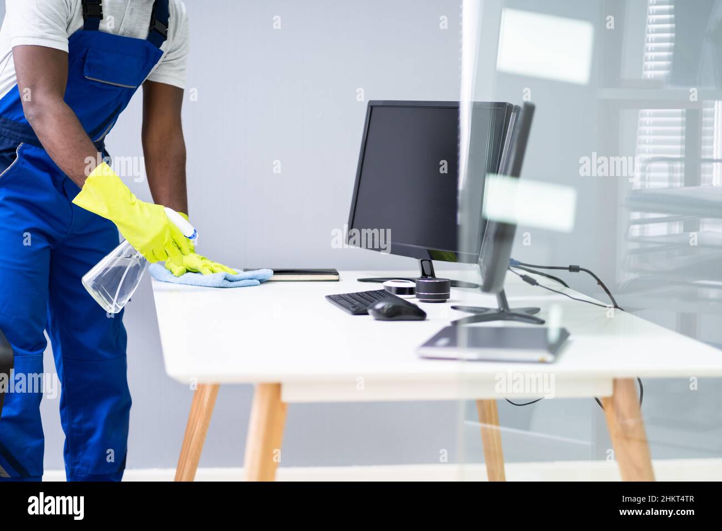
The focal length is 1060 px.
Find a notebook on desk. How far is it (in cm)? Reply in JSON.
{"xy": [495, 344], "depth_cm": 174.0}
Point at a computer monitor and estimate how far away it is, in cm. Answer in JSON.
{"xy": [503, 240], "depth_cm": 178.7}
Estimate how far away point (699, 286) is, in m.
1.711
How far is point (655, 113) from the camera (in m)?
1.684
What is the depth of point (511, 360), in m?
1.713
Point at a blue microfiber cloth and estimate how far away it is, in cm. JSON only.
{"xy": [212, 278], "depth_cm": 241.5}
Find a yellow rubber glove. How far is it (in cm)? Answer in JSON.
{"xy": [134, 218], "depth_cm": 227.3}
